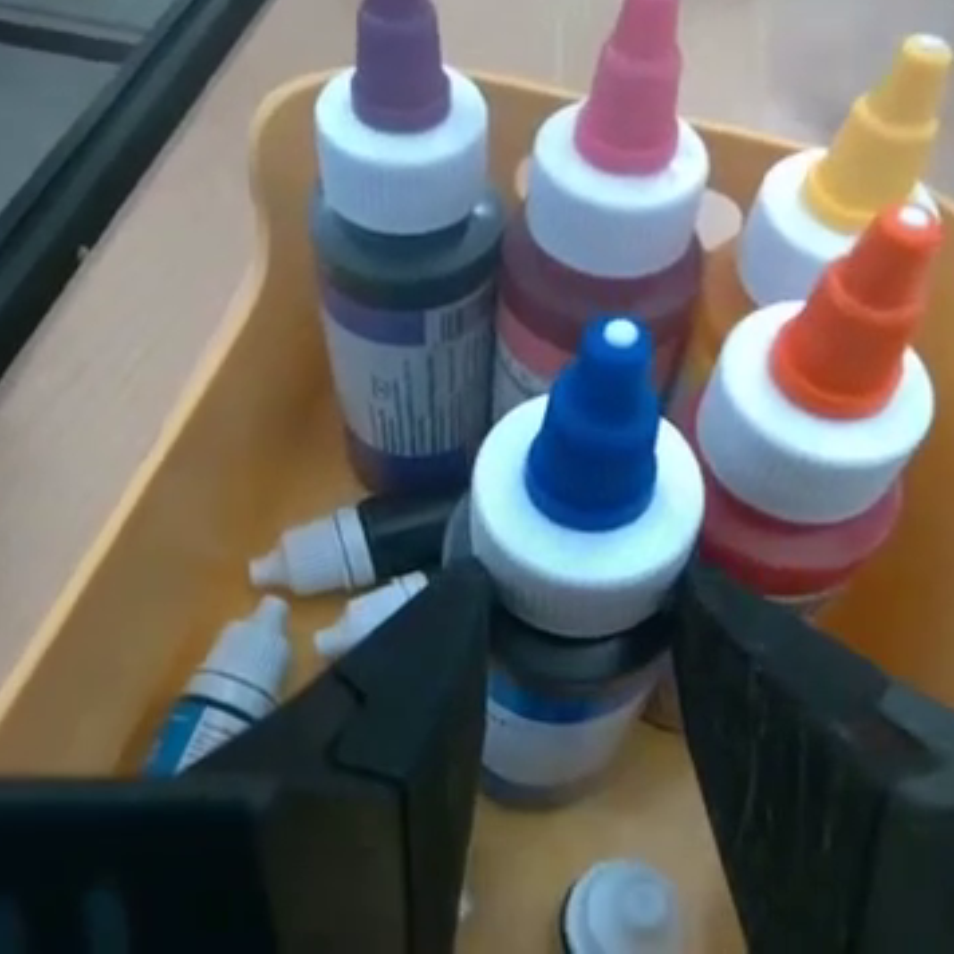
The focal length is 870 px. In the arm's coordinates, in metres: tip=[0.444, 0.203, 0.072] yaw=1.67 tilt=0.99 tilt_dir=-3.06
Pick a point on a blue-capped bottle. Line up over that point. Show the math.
Blue-capped bottle: pixel (574, 539)
Where the gripper would land: (594, 618)
Offset right in the picture ≈ -0.004 m
Offset up in the picture ≈ 0.001 m
Picture right, in the arm's axes = (cos(yaw), sin(yaw)) = (cos(1.67), sin(1.67)) = (-0.099, 0.995)
Picture up, in the arm's axes = (-sin(yaw), cos(yaw)) = (-0.995, -0.099)
Move = offset right · picture right + offset up · picture up = -0.004 · (-0.099, 0.995) + 0.001 · (-0.995, -0.099) = (-0.001, -0.004) m
New position = tip + move = (0.444, 0.203) + (-0.001, -0.004) = (0.443, 0.199) m
Distance to move = √((-0.001)² + (-0.004)²) = 0.004 m
Already lined up (within 0.02 m)? 0.004 < 0.02, so yes
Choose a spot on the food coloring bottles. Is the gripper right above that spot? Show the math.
Food coloring bottles: pixel (641, 285)
Where the gripper would land: (594, 618)
Offset right in the picture ≈ 0.009 m
Offset up in the picture ≈ 0.051 m
Picture right, in the arm's axes = (cos(yaw), sin(yaw)) = (cos(1.67), sin(1.67)) = (-0.099, 0.995)
Picture up, in the arm's axes = (-sin(yaw), cos(yaw)) = (-0.995, -0.099)
Move = offset right · picture right + offset up · picture up = 0.009 · (-0.099, 0.995) + 0.051 · (-0.995, -0.099) = (-0.052, 0.004) m
New position = tip + move = (0.444, 0.203) + (-0.052, 0.004) = (0.392, 0.207) m
Distance to move = √((-0.052)² + 0.004²) = 0.052 m
Lined up (within 0.02 m)? 0.052 ≥ 0.02, so no
